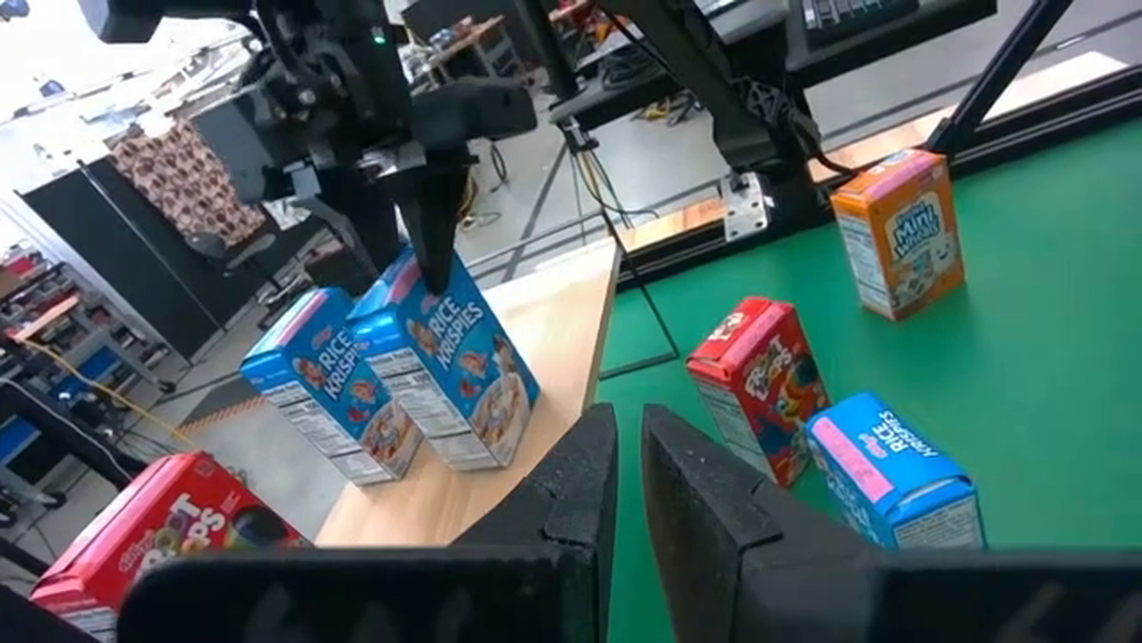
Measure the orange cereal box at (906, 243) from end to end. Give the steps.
Actual size ~ 12.8 cm
Edges: (882, 160), (925, 304)
Size in the image = sqrt((925 - 882)**2 + (304 - 160)**2) = 150 px
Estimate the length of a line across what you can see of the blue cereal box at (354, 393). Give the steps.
Actual size ~ 12.8 cm
Edges: (278, 319), (414, 451)
Size in the image = sqrt((414 - 278)**2 + (451 - 319)**2) = 190 px
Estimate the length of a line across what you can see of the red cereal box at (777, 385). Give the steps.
Actual size ~ 8.0 cm
Edges: (714, 419), (815, 366)
Size in the image = sqrt((815 - 714)**2 + (419 - 366)**2) = 114 px
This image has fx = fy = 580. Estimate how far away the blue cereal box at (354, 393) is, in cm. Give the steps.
Distance = focal length * actual size / size in the image = 580 * 12.8 / 190 = 39.1 cm
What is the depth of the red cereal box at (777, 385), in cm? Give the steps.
Distance = focal length * actual size / size in the image = 580 * 8.0 / 114 = 40.7 cm
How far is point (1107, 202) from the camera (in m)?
0.48
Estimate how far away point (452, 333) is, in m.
0.34
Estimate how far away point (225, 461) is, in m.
3.06
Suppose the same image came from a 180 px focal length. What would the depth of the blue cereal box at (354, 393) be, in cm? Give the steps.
Distance = focal length * actual size / size in the image = 180 * 12.8 / 190 = 12.1 cm
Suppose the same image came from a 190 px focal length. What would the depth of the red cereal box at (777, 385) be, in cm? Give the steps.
Distance = focal length * actual size / size in the image = 190 * 8.0 / 114 = 13.3 cm
